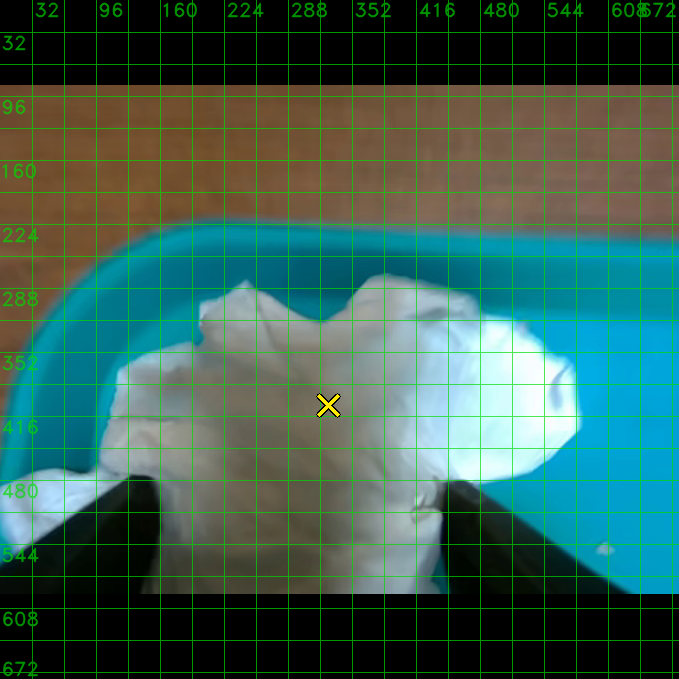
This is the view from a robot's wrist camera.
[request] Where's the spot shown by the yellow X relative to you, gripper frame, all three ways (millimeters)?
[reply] 7 right; 18 up; 7 forward
